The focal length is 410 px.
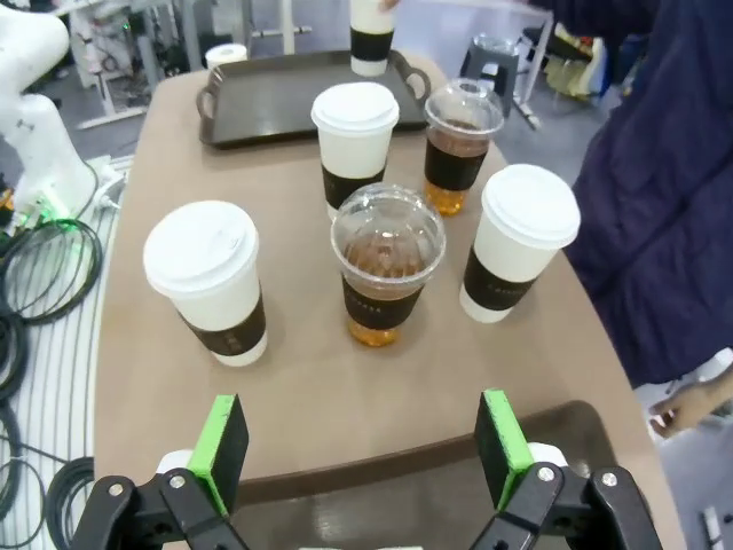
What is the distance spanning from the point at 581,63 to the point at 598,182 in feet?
8.218

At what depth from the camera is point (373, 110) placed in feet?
1.259

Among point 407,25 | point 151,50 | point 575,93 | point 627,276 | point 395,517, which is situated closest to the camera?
point 395,517

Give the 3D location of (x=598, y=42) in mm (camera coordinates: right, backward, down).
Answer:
(1499, -2066, -1573)

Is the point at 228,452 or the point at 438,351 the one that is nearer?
the point at 228,452

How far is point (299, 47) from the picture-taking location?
2.697m

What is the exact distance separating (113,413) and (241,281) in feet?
0.751

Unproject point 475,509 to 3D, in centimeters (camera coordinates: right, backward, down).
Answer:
(10.0, -33.5, 20.6)

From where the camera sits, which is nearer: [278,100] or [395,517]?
[395,517]

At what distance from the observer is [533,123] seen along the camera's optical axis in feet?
7.320

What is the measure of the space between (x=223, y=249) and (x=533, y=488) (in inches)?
9.76

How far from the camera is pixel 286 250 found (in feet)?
1.615

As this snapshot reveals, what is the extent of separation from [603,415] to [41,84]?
3.875 meters

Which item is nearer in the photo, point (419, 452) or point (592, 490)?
point (592, 490)

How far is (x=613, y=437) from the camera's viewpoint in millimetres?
376

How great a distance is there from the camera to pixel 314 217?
0.525 meters

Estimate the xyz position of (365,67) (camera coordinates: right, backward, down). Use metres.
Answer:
(-0.003, -0.696, -0.404)

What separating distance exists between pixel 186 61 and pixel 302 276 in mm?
2241

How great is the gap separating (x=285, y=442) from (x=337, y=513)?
0.270 feet

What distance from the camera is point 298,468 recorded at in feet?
1.156

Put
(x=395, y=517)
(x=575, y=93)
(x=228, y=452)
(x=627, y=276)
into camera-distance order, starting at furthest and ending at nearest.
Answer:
(x=575, y=93) → (x=627, y=276) → (x=395, y=517) → (x=228, y=452)

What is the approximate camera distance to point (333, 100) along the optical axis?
15.59 inches

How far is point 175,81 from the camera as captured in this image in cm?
72.5
